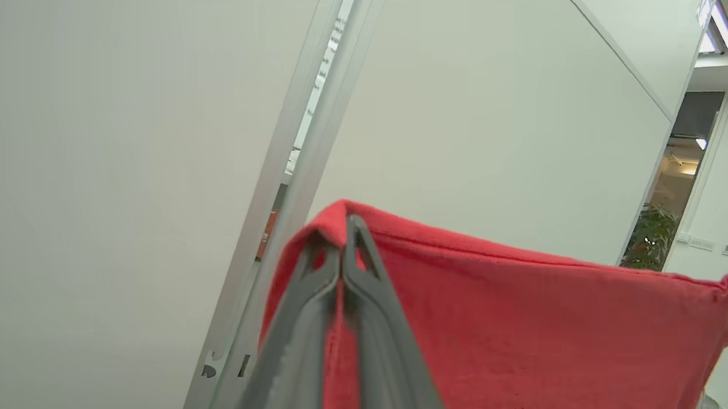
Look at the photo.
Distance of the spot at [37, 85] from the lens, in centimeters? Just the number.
31.4
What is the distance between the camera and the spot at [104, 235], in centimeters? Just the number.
36.6
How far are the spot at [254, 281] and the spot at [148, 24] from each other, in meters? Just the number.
0.329
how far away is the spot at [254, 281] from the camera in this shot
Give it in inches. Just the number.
18.5
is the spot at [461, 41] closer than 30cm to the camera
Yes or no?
no
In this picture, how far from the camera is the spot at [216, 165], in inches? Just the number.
16.5
